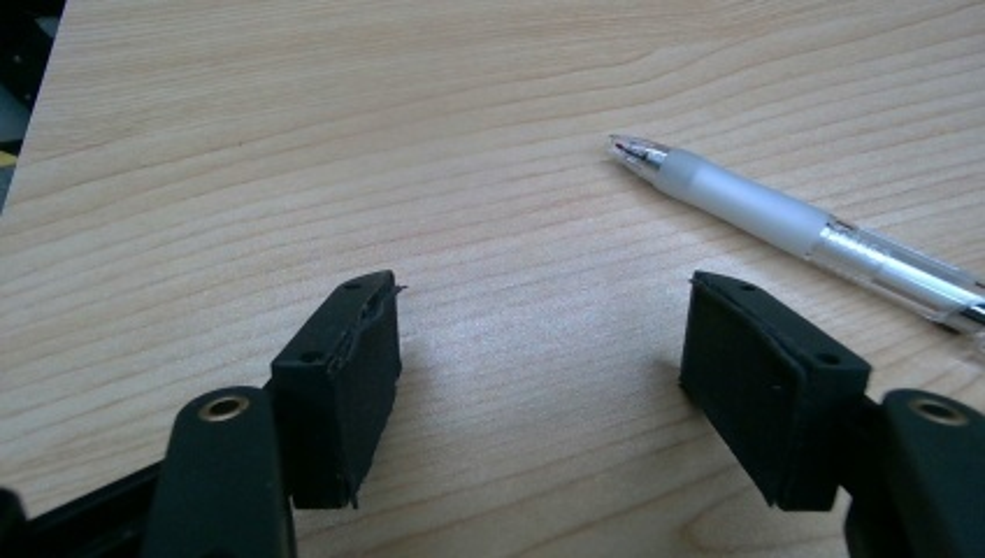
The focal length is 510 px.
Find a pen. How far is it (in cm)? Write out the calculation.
Pixel: (914, 280)
Edge pixels: (792, 253), (815, 208)
Apparent size = √((815 - 792)² + (253 - 208)²) = 51 px
True size ≈ 1.2 cm
Distance from the camera = focal length · true size / apparent size = 510 · 1.2 / 51 = 12.0 cm
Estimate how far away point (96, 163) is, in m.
0.138
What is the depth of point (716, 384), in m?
0.083
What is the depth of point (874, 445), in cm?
6.2
